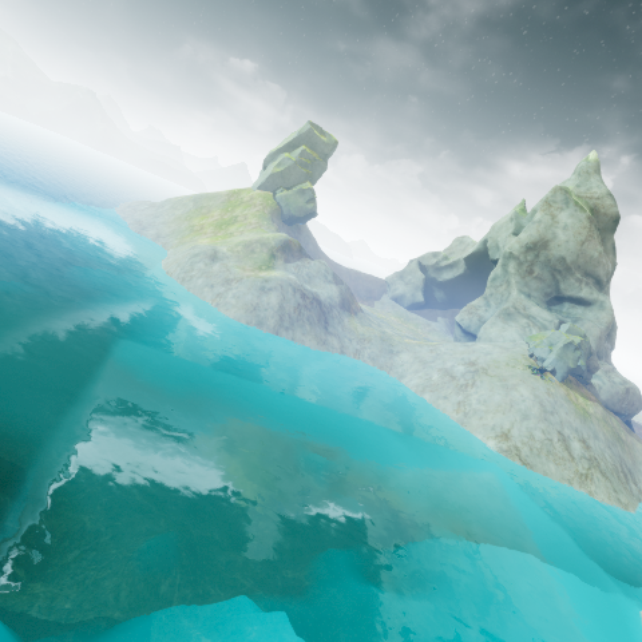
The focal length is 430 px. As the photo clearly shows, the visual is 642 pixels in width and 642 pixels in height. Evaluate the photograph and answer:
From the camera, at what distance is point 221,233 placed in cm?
5599

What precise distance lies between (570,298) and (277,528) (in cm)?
4509

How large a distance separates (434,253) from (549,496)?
4698 centimetres

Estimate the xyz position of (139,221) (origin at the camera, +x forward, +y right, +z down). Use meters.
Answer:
(61.55, -27.43, -15.13)

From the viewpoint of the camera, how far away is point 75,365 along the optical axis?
30.9m

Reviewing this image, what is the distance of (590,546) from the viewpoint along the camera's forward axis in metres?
34.1

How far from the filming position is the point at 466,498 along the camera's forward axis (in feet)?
109

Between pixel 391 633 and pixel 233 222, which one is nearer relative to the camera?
pixel 391 633

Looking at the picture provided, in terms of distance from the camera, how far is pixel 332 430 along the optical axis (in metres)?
34.7

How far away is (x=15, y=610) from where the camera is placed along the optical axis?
1491 centimetres

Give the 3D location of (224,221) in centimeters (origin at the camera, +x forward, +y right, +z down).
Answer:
(5893, -1392, -1430)

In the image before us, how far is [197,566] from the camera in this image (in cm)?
1918

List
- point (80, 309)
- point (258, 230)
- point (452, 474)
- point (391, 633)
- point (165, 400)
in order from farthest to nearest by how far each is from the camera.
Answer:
point (258, 230)
point (80, 309)
point (452, 474)
point (165, 400)
point (391, 633)

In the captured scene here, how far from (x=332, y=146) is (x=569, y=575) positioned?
62.5 meters

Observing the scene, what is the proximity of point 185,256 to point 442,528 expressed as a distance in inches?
1320

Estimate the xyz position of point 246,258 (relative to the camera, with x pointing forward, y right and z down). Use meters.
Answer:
(45.81, -8.24, -6.92)

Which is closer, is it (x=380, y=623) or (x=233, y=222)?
(x=380, y=623)

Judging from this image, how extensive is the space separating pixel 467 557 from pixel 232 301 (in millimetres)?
26522

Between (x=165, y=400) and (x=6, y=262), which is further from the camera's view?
(x=6, y=262)

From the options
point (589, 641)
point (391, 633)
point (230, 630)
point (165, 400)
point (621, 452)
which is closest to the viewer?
point (230, 630)

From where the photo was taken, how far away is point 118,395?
29332 mm

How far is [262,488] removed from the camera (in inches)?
1119

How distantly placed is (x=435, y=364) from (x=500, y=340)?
10.1m
